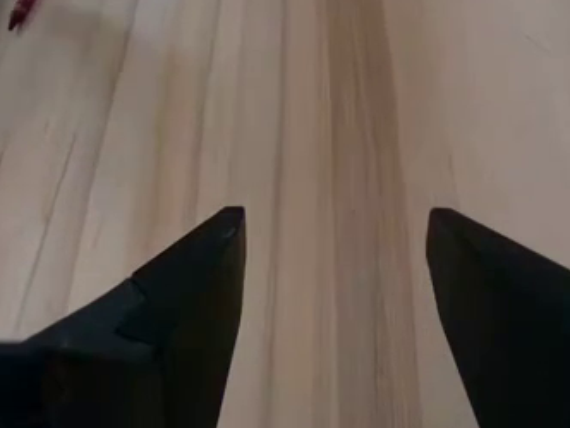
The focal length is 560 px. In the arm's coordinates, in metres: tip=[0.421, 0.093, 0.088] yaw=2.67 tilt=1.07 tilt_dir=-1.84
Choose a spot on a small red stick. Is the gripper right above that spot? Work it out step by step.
Small red stick: at (24, 2)
Where the gripper would land: (423, 364)
Error right in the image ~ -0.227 m
Error up in the image ~ 0.253 m
Image right, in the arm's axes = (cos(yaw), sin(yaw)) = (cos(2.67), sin(2.67)) = (-0.891, 0.454)
Image up, in the arm's axes = (-sin(yaw), cos(yaw)) = (-0.454, -0.891)
Move = error right * image right + error up * image up = -0.227 * (-0.891, 0.454) + 0.253 * (-0.454, -0.891) = (0.087, -0.328) m
New position = tip + move = (0.421, 0.093) + (0.087, -0.328) = (0.508, -0.235) m
Length of the move = sqrt(0.087**2 + (-0.328)**2) = 0.339 m
Lined up (within 0.02 m)? 0.339 >= 0.02, so no
